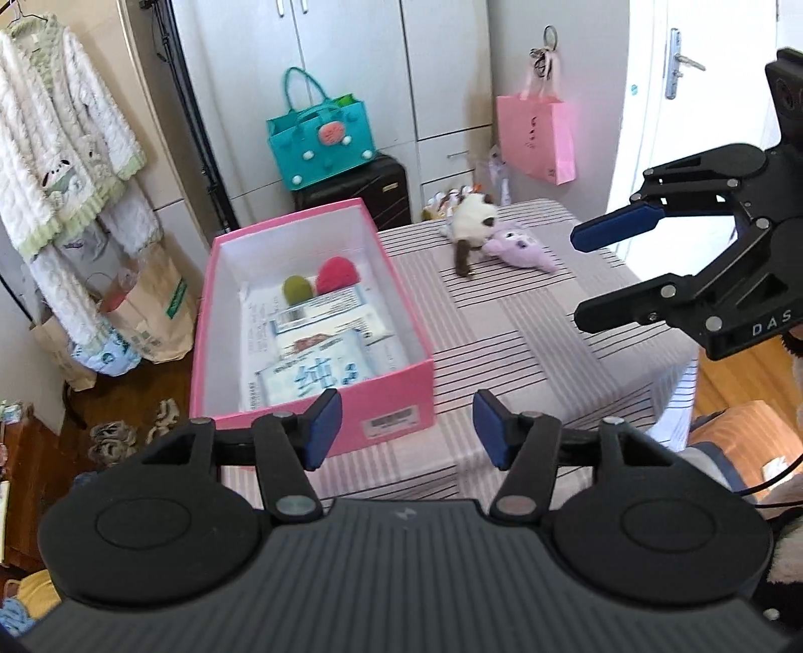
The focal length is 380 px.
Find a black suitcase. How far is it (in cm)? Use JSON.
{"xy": [380, 182], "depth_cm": 109.5}
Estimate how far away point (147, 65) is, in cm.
81.6
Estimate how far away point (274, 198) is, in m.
1.201
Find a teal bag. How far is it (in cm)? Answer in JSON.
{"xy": [327, 139], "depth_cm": 96.2}
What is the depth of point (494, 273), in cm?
51.3
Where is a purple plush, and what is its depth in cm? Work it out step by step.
Location: (514, 245)
Edge pixels: (491, 236), (557, 266)
Size in the image = sqrt((557 - 491)^2 + (266 - 236)^2) = 72 px
Actual size: about 10.2 cm
Distance from the camera = focal length * actual size / size in the image = 380 * 10.2 / 72 = 53.8 cm
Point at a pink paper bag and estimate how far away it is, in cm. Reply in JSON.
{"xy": [536, 143], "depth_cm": 105.4}
